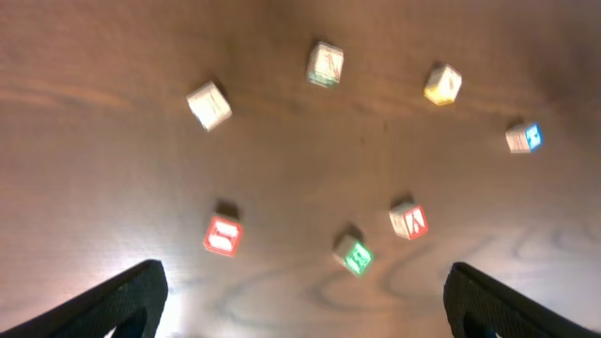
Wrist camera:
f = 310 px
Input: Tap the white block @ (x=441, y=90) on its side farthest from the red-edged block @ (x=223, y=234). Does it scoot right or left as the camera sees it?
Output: Left
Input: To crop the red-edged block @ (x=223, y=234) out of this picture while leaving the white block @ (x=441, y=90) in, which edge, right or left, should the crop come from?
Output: Left
